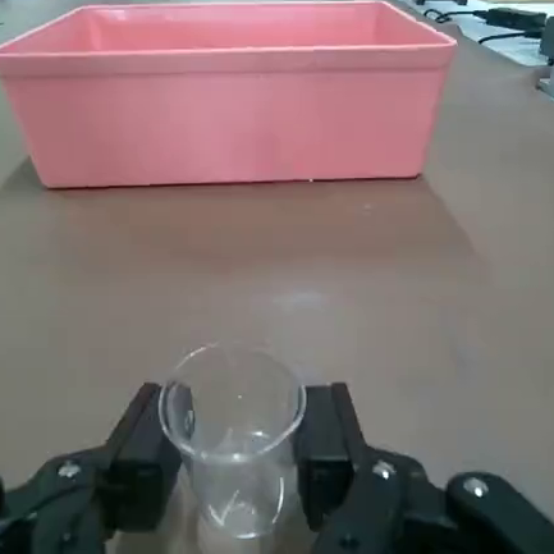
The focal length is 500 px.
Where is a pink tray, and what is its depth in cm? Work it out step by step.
Pixel: (149, 94)
Opposite edges: (9, 99), (443, 85)
Apparent size = √((443 − 9)² + (99 − 85)²) = 434 px
Real size ≈ 30.0 cm
Depth = focal length × real size ÷ apparent size = 500 × 30.0 ÷ 434 = 34.6 cm
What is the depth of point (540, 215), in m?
0.345
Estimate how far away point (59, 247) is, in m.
0.316
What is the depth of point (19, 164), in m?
0.428
